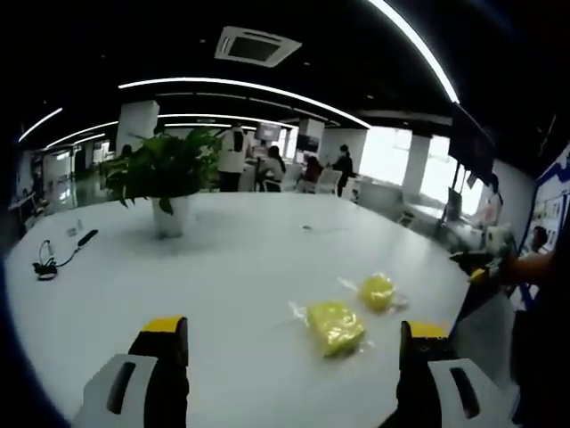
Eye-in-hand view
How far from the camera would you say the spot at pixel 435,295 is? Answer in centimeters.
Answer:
41.4 centimeters.
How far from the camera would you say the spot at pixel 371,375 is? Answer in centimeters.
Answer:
21.1 centimeters.
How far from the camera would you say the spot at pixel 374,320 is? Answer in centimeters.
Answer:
32.8 centimeters.
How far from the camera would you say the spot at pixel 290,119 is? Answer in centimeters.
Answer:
597.8 centimeters.
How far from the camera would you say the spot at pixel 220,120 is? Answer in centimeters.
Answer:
533.9 centimeters.
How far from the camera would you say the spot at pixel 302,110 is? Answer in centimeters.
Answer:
487.7 centimeters.
